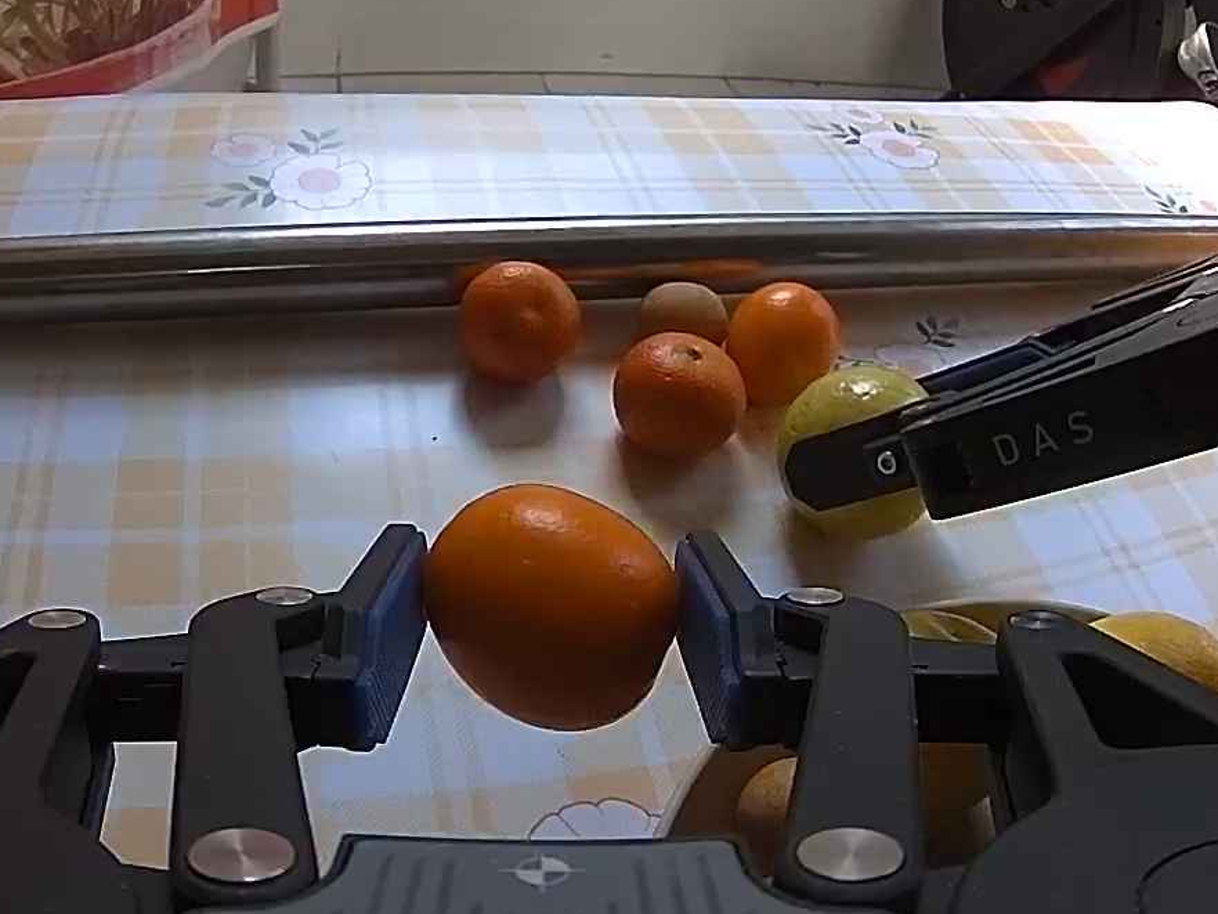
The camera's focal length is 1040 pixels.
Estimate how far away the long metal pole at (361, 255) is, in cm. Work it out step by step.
True size ≈ 2.6 cm
Endpoints: (360, 224), (364, 310)
Apparent size = √((364 - 360)² + (310 - 224)²) = 86 px
Depth = focal length · true size / apparent size = 1040 · 2.6 / 86 = 31.4 cm
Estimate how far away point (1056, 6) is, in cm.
116.2
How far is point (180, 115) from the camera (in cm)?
41.6
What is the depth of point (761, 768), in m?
0.195
